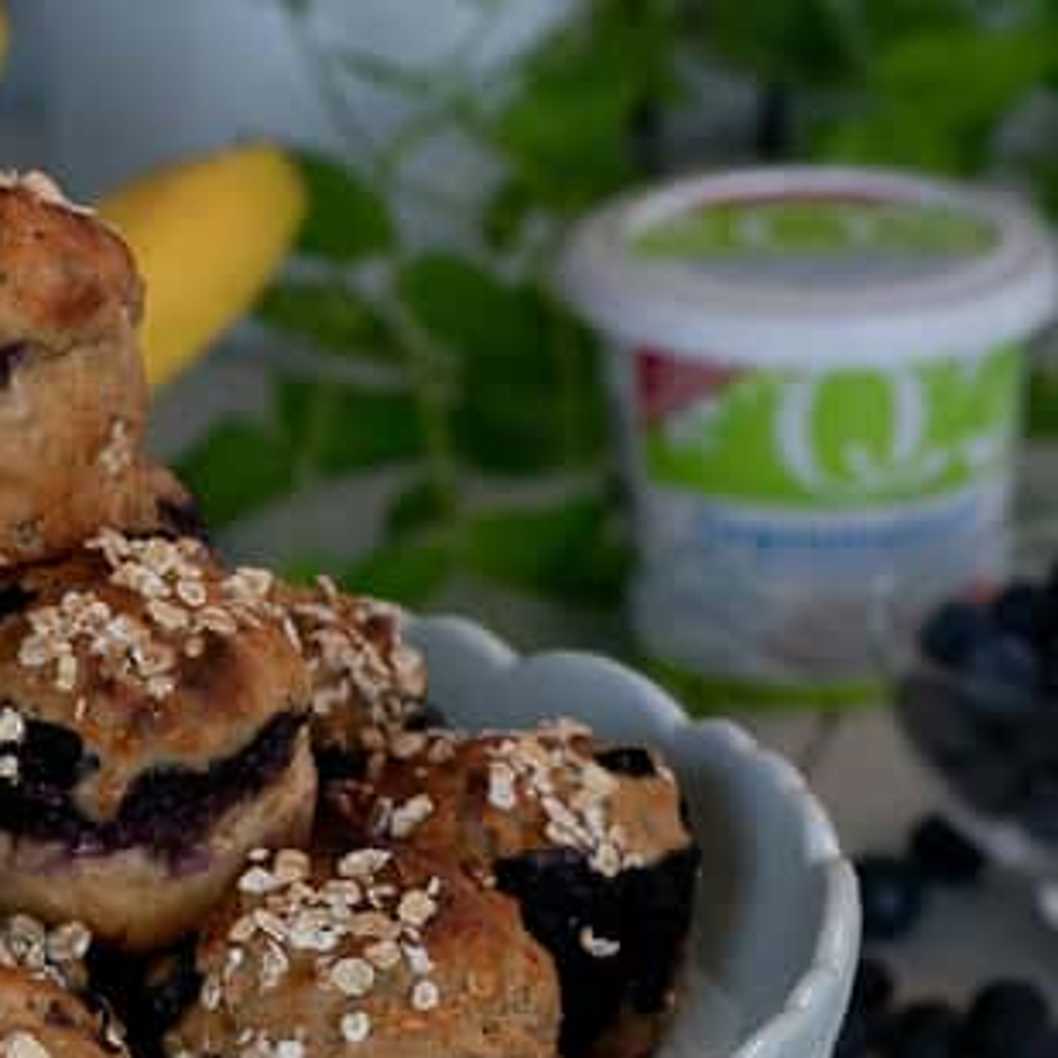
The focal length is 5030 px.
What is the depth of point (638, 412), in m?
1.03
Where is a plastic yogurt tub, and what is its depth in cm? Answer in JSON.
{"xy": [806, 409], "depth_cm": 101.1}
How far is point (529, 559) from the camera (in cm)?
105.4
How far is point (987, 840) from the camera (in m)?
0.93
